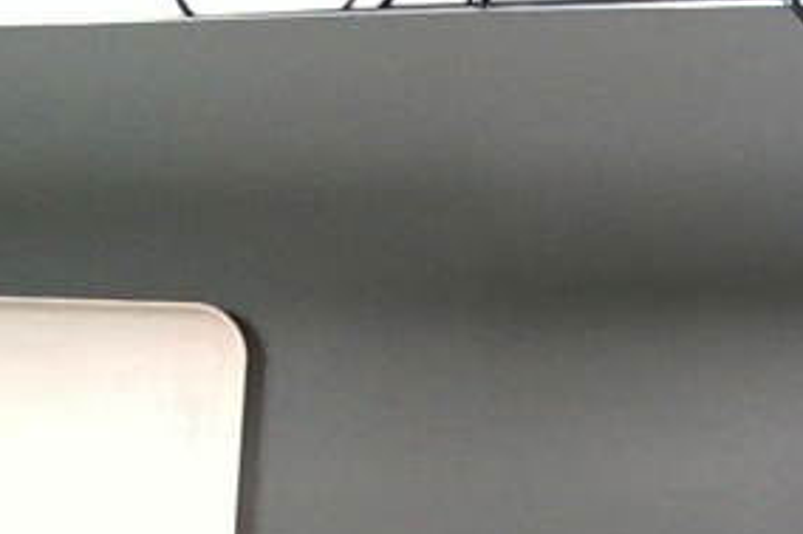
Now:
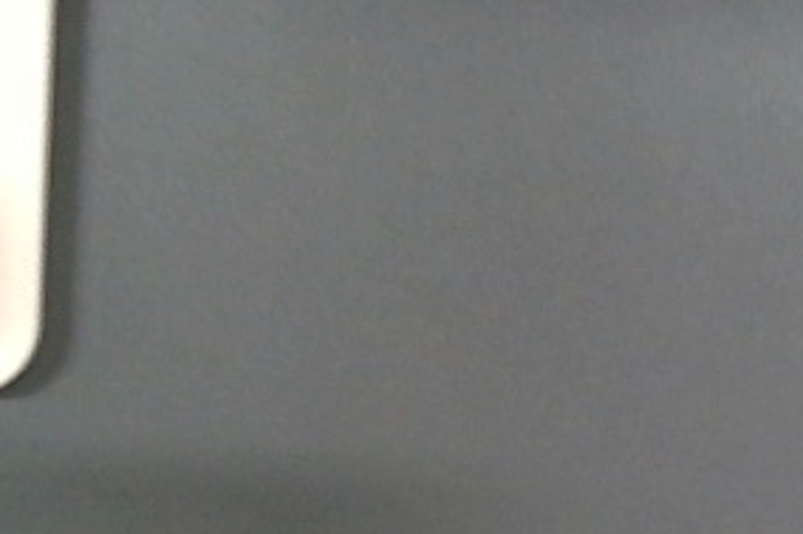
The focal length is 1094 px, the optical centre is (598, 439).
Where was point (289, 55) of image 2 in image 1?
[388, 490]
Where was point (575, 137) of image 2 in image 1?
[576, 523]
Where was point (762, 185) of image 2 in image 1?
out of view
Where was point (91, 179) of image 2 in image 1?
out of view
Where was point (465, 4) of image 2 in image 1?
[498, 448]
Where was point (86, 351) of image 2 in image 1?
out of view
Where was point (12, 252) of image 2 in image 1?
out of view
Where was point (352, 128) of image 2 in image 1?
[430, 532]
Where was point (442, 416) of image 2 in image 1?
out of view
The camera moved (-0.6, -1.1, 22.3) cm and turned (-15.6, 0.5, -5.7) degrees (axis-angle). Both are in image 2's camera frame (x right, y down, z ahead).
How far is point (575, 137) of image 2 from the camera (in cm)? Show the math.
Match in image 1: (576, 523)
Lens distortion: small
Without the rotation = (576, 523) rotated by (15.6, -0.5, 5.7) degrees = (573, 220)
Disparity in y = 220 - 137 = 83 px
Pixels from centre = 220 - 439 = -219 px
Depth = (focal length × move down - pixels from centre × move ahead) / disparity = (1094 × (-1.1) - (-219) × 22.3) / 83 = (-1203.4 - (-4883.7)) / 83 = 3680.3 / 83 = 44.3 cm
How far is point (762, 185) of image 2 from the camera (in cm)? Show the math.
Match in image 1: out of view, so can't triangulate
Depth by eye ≈ 43.7 cm
